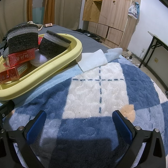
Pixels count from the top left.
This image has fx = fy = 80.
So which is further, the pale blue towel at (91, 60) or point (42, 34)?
Point (42, 34)
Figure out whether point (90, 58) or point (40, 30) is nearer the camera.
Point (90, 58)
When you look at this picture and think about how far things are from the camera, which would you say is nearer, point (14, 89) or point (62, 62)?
Point (14, 89)
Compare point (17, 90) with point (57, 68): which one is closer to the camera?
Point (17, 90)
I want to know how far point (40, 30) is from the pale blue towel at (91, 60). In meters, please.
0.509 meters
